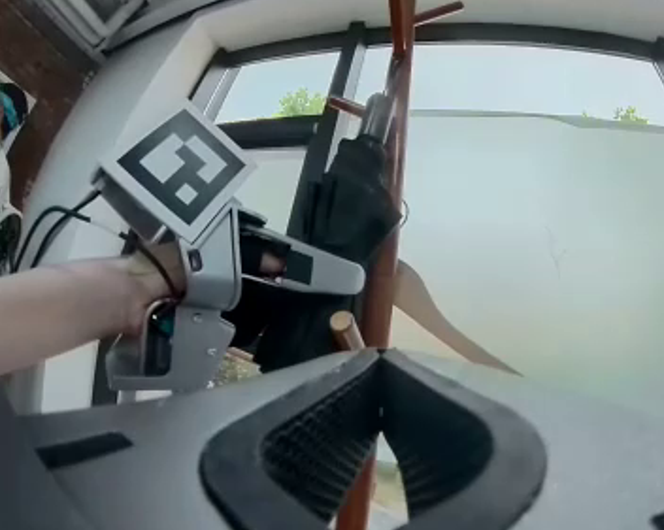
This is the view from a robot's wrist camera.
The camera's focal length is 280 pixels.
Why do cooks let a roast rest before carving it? Resting lets the juices settle back through the meat so fewer run out when it is cut.
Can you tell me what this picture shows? A person's arm works a grey gripper with a black-and-white square marker near a dark folded umbrella on a reddish-brown stand, with a large window behind and another gripper's black jaws in the foreground.
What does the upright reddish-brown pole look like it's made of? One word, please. Wood
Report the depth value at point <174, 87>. About 129.4 centimetres
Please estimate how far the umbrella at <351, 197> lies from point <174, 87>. About 164.3 centimetres
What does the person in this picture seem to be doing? Handling an umbrella on a stand
